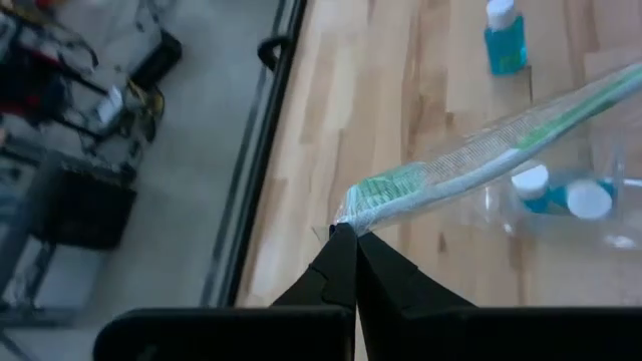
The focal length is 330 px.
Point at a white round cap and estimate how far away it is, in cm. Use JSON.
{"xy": [589, 201], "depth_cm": 20.6}
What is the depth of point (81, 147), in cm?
317.2
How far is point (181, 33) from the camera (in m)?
3.169
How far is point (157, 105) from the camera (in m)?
2.844
